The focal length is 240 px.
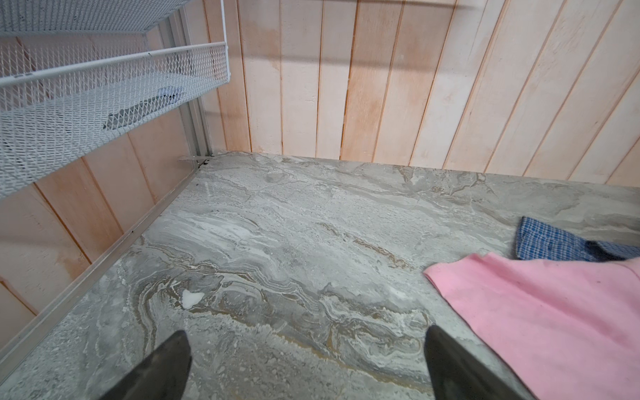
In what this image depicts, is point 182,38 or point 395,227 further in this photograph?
point 182,38

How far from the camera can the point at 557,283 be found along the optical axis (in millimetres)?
231

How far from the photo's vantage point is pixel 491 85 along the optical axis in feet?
1.306

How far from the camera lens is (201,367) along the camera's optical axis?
6.90 inches

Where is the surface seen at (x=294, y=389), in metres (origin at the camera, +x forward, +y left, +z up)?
(0.170, 0.019, -0.129)

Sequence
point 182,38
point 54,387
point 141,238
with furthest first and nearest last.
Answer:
1. point 182,38
2. point 141,238
3. point 54,387

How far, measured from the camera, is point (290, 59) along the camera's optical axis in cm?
40.7

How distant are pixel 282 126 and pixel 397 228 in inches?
11.19

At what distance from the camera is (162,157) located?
39.8cm

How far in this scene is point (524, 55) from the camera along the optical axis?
375 mm

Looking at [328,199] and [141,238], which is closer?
[141,238]

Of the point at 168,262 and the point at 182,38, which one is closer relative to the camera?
the point at 168,262

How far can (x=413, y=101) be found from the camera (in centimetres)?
42.0

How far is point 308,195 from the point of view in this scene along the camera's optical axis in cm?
36.0

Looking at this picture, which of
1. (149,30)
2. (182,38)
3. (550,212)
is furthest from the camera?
(182,38)

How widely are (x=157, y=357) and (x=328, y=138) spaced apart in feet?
1.402

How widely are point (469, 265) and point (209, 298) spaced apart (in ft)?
0.909

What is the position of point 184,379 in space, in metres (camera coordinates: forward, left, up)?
(0.085, 0.051, -0.063)

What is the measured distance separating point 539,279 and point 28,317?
520 mm

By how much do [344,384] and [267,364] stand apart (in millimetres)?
60

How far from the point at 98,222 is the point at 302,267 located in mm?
281

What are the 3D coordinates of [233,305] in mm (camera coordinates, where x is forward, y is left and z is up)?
(215, 81, -92)

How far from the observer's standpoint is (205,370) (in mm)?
174
